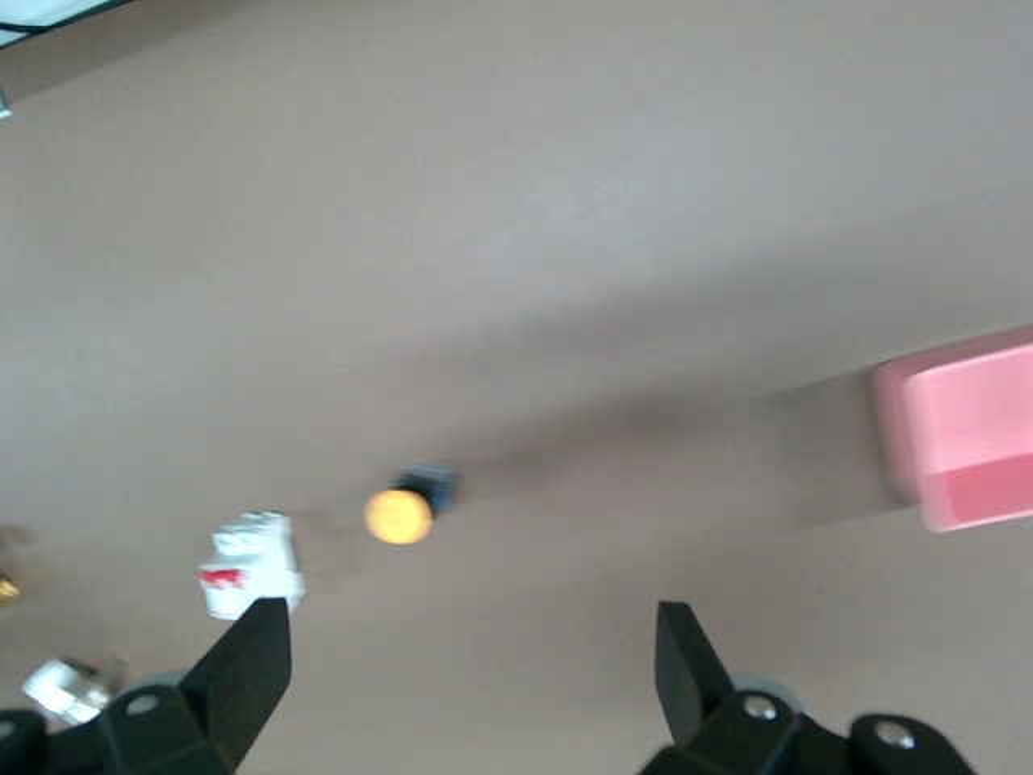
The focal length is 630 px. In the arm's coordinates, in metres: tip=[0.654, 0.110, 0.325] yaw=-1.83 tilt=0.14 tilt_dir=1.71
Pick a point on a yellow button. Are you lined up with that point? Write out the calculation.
Yellow button: at (399, 517)
Going straight down, the gripper lands at: (557, 394)
Offset right in the picture ~ -0.105 m
Offset up in the picture ~ -0.073 m
Picture right, in the arm's axes = (cos(yaw), sin(yaw)) = (cos(-1.83), sin(-1.83)) = (-0.256, -0.967)
Picture up, in the arm's axes = (-sin(yaw), cos(yaw)) = (0.967, -0.256)
Move = offset right * picture right + offset up * picture up = -0.105 * (-0.256, -0.967) + (-0.073) * (0.967, -0.256) = (-0.044, 0.120) m
Goal = tip + move = (0.654, 0.110) + (-0.044, 0.120) = (0.610, 0.230) m
Distance to move = sqrt((-0.044)**2 + 0.120**2) = 0.128 m
Lined up (within 0.02 m)? 0.128 >= 0.02, so no
